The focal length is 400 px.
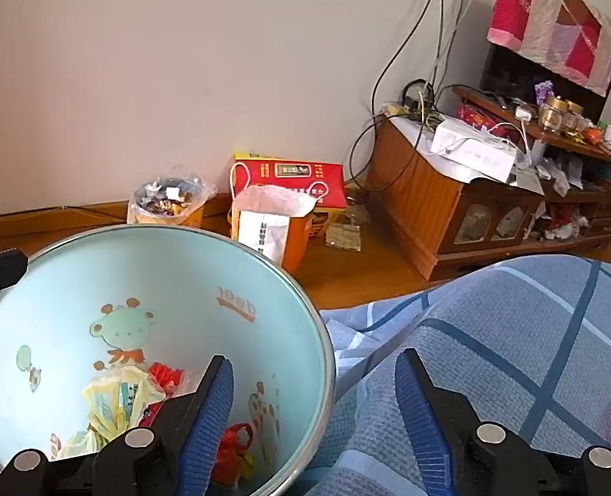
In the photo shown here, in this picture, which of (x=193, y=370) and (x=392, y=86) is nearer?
(x=193, y=370)

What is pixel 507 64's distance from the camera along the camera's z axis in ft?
4.033

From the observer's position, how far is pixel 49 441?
0.237 m

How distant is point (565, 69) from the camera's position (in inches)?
50.12

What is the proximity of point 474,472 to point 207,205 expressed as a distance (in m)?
1.266

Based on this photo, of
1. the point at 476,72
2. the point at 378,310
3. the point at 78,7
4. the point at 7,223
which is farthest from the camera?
the point at 476,72

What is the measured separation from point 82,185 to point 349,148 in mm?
958

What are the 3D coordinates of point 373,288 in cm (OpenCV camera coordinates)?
(21.0, 12.4, 120.4)

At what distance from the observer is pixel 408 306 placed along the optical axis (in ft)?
1.521

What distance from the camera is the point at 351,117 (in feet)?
4.481

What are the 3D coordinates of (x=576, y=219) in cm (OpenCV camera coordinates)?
(120.6, -14.0, 146.8)

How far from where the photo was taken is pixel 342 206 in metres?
1.169

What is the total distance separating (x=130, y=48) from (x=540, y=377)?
121.9cm

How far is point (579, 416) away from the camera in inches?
7.29

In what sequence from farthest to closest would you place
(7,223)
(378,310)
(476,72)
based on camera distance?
(476,72) → (7,223) → (378,310)

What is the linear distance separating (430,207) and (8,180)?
4.593ft

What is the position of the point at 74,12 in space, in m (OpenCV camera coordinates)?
(-0.658, -0.680, 0.841)

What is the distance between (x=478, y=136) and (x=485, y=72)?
38.6 cm

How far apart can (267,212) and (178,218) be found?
0.815 feet

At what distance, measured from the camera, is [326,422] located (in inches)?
7.07

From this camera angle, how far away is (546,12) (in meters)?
1.080

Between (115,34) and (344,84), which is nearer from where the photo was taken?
(115,34)
